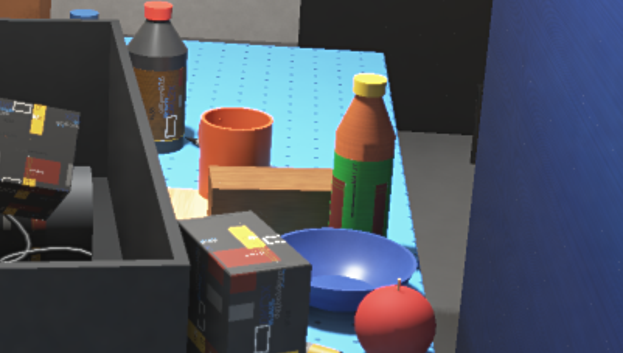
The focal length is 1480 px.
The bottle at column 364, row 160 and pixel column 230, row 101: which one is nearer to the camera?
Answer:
The bottle at column 364, row 160.
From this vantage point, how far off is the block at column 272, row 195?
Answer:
1.4 m.
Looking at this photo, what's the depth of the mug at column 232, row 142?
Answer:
1.5 m.
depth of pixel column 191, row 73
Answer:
1.9 m.
